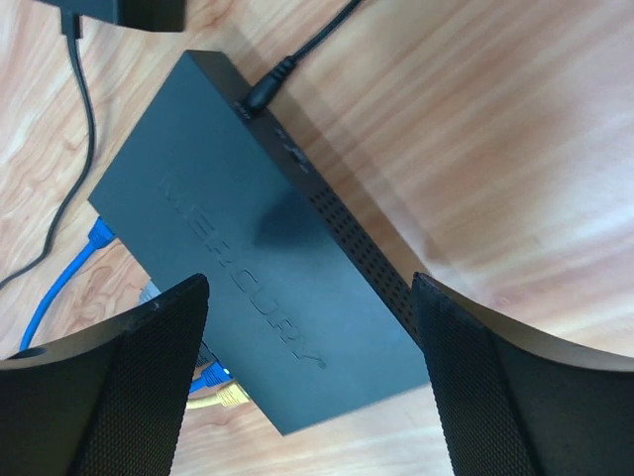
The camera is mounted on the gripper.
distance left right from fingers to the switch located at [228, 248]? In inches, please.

Left: 1.4 in

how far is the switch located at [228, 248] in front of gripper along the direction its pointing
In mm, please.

23 mm

